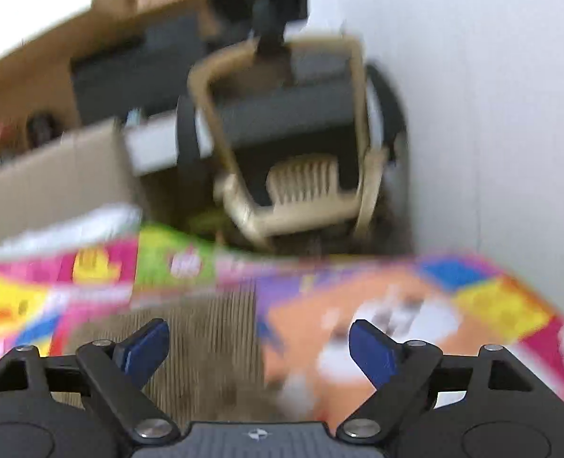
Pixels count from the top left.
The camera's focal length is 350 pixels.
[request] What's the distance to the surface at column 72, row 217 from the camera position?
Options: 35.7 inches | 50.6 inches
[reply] 50.6 inches
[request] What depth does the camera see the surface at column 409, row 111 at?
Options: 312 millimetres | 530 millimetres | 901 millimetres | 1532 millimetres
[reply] 901 millimetres
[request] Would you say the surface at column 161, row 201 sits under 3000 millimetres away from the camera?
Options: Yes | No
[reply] Yes
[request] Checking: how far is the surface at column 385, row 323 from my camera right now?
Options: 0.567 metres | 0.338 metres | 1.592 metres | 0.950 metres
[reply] 0.338 metres
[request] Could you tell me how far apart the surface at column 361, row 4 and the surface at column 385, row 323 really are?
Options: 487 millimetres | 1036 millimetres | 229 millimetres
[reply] 1036 millimetres
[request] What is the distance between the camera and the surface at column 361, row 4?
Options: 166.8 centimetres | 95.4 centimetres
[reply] 95.4 centimetres
